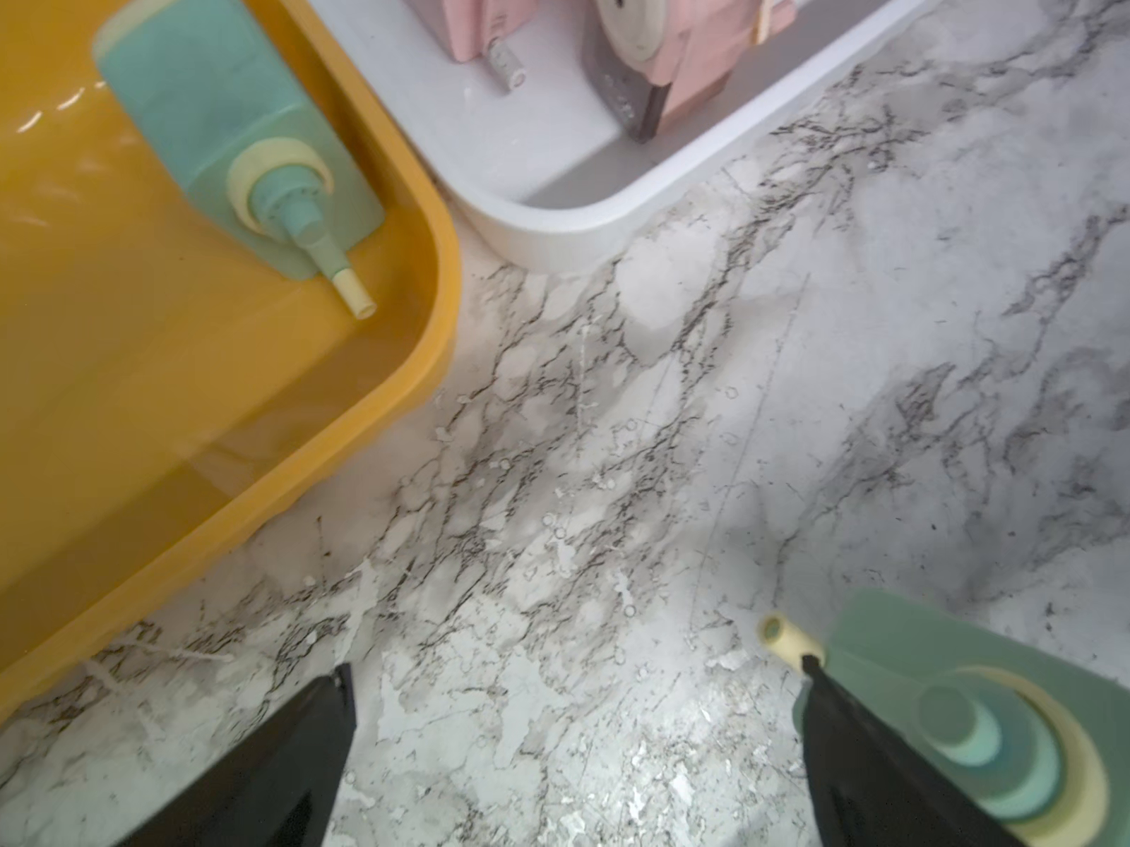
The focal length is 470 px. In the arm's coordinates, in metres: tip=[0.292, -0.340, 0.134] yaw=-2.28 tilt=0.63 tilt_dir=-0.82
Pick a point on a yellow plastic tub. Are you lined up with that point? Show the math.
Yellow plastic tub: at (119, 389)
Spot straight below the gripper: (543, 592)
Error right in the picture ≈ -0.192 m
Error up in the picture ≈ 0.086 m
Picture right, in the arm's axes = (cos(yaw), sin(yaw)) = (cos(-2.28), sin(-2.28)) = (-0.651, -0.759)
Picture up, in the arm's axes = (-sin(yaw), cos(yaw)) = (0.759, -0.651)
Move = error right × picture right + error up × picture up = -0.192 × (-0.651, -0.759) + 0.086 × (0.759, -0.651) = (0.190, 0.090) m
Goal = tip + move = (0.292, -0.340) + (0.190, 0.090) = (0.482, -0.250) m
Length of the move = √(0.190² + 0.090²) = 0.210 m
Lined up (within 0.02 m)? 0.210 ≥ 0.02, so no
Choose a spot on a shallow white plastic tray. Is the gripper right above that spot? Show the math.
Shallow white plastic tray: at (556, 186)
Spot straight below the gripper: (543, 592)
Error right in the picture ≈ 0.006 m
Error up in the picture ≈ 0.184 m
Picture right, in the arm's axes = (cos(yaw), sin(yaw)) = (cos(-2.28), sin(-2.28)) = (-0.651, -0.759)
Picture up, in the arm's axes = (-sin(yaw), cos(yaw)) = (0.759, -0.651)
Move = error right × picture right + error up × picture up = 0.006 × (-0.651, -0.759) + 0.184 × (0.759, -0.651) = (0.136, -0.124) m
Goal = tip + move = (0.292, -0.340) + (0.136, -0.124) = (0.428, -0.464) m
Length of the move = √(0.136² + (-0.124)²) = 0.184 m
Lined up (within 0.02 m)? 0.184 ≥ 0.02, so no
